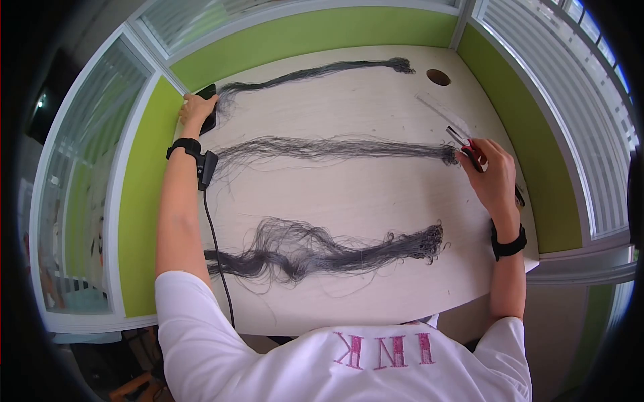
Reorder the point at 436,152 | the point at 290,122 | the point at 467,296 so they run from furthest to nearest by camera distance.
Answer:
the point at 290,122, the point at 436,152, the point at 467,296

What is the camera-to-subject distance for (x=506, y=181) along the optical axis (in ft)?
0.644

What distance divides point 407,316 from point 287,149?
34.4cm

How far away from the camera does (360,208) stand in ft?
1.039

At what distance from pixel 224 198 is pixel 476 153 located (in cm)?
43.2

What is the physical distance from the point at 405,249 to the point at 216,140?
41.4 centimetres

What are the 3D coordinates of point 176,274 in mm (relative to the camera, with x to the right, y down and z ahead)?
(-164, 82, 162)

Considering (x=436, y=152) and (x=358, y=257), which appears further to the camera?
(x=436, y=152)

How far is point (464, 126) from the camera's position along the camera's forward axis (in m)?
0.335

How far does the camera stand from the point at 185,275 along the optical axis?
0.556 ft

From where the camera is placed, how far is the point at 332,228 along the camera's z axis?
1.022ft

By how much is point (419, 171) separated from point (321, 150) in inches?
6.68

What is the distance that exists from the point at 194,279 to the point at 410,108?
44.1 centimetres

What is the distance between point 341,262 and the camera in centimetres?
29.6

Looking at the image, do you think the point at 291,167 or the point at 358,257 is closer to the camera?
the point at 358,257

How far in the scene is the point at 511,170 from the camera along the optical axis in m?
0.196

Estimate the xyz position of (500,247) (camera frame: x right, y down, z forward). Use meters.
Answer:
(0.247, 0.072, 0.220)

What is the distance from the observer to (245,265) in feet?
1.009

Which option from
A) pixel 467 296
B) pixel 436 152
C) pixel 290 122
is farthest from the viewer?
pixel 290 122

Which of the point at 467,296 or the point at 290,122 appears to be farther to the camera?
the point at 290,122

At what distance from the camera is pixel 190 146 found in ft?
0.891

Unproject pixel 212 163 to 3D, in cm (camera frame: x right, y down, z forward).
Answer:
(-21.7, -6.3, 32.8)

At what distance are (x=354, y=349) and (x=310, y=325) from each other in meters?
0.094
